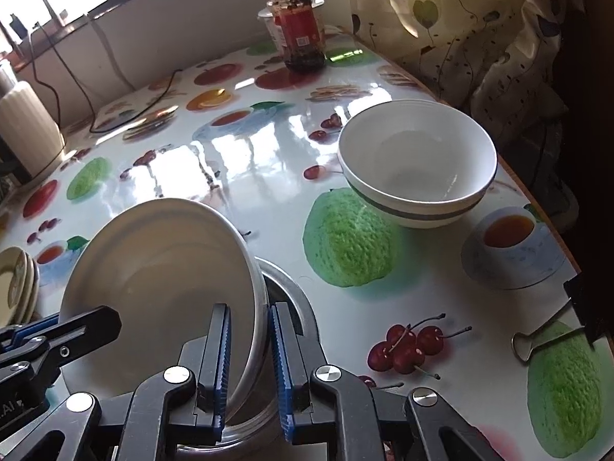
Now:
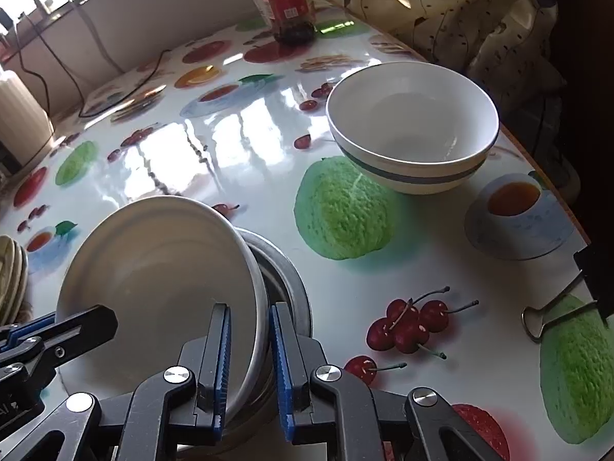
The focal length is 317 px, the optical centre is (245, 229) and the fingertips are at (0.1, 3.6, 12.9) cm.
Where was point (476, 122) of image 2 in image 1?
[476, 161]
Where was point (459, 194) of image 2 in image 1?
[458, 227]
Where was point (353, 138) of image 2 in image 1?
[361, 176]
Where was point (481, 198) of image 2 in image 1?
[478, 230]
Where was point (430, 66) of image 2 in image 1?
[434, 105]
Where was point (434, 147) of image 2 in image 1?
[435, 183]
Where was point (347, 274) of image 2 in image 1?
[351, 301]
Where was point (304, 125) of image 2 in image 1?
[313, 155]
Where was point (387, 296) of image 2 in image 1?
[387, 322]
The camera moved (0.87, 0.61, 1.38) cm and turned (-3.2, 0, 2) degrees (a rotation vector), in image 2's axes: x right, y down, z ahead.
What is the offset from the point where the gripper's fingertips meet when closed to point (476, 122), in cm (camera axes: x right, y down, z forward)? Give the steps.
In image 1: (476, 161)
Lens distortion: too large to triangulate
Estimated depth ≈ 15.2 cm
Right of the camera ≈ 14.6 cm
Down from the camera ≈ -6.7 cm
From the fingertips = (right, down, depth) − fingertips = (14.6, -6.7, 15.2) − (0.1, 3.6, 12.9) = (14.5, -10.3, 2.3) cm
Between the fingers? no
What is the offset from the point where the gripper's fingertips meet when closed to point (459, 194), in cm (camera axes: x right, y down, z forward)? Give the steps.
In image 1: (458, 227)
Lens distortion: too large to triangulate
Estimated depth ≈ 18.1 cm
Right of the camera ≈ 14.8 cm
Down from the camera ≈ -2.4 cm
From the fingertips = (right, down, depth) − fingertips = (14.8, -2.4, 18.1) − (0.1, 3.6, 12.9) = (14.7, -6.0, 5.2) cm
Between the fingers? no
